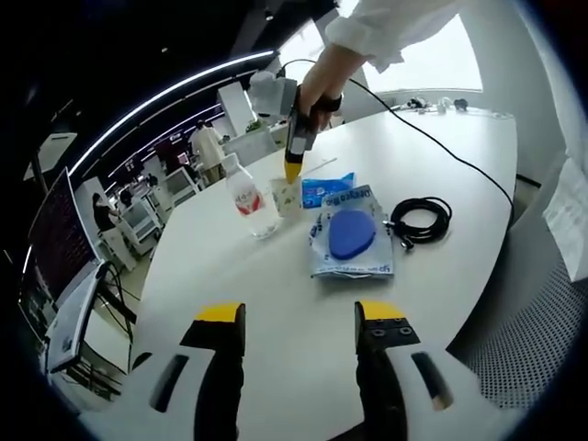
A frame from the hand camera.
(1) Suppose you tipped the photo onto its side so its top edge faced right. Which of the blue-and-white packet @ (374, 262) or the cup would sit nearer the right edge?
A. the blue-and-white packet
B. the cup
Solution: B.
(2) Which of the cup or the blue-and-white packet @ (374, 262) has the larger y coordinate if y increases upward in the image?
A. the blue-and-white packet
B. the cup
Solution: B.
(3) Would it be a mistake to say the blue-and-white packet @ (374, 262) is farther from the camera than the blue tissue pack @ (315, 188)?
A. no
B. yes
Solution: B.
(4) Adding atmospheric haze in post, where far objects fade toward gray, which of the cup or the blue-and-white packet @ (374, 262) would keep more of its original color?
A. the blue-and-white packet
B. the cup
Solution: A.
